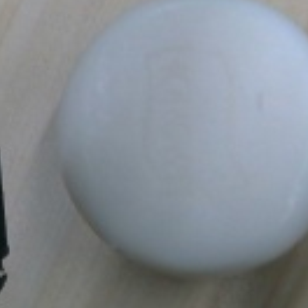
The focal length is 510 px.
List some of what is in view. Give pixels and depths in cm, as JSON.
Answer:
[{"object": "white ball", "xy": [202, 131], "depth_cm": 10.6}]

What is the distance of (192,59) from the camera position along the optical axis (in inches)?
4.27

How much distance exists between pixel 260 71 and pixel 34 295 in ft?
0.29

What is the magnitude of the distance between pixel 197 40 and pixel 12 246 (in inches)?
3.22

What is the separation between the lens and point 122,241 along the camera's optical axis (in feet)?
0.36

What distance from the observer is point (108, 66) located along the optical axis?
111mm

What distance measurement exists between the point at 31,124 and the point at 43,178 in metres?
0.02

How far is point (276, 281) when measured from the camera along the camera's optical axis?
0.14 m

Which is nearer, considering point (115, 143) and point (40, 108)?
point (115, 143)

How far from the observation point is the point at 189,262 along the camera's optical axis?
0.350ft

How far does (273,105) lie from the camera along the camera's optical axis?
0.11 m

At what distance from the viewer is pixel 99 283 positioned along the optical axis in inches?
5.63

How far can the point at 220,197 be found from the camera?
105mm

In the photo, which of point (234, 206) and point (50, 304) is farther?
point (50, 304)

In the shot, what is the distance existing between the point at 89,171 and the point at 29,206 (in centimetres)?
4.6

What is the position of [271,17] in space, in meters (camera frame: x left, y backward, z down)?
(-0.025, -0.109, -0.029)

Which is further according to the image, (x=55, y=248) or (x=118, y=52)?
(x=55, y=248)

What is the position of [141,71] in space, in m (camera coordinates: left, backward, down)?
(0.003, -0.110, -0.018)
